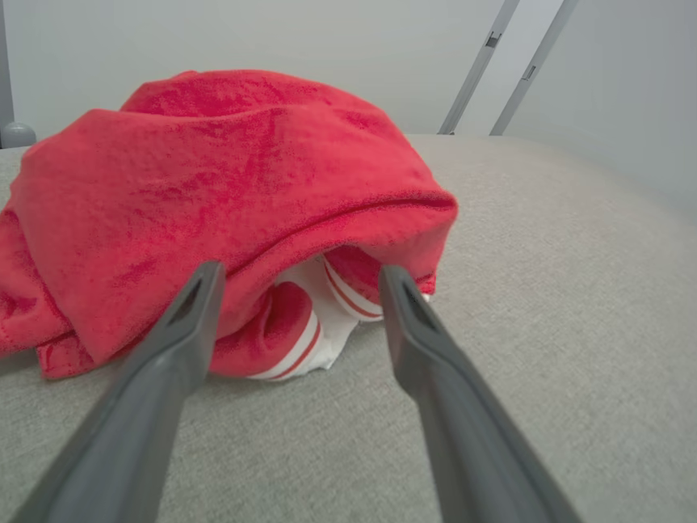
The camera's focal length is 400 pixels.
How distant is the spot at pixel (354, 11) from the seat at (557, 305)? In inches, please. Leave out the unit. 26.9
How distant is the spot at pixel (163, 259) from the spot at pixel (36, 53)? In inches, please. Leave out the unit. 20.1
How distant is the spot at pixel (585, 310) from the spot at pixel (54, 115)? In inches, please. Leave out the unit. 25.3
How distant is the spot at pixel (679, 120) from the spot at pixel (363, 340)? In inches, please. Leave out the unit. 35.4
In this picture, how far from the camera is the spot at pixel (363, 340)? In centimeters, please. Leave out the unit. 18.6
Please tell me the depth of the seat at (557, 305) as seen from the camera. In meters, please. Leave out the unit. 0.270
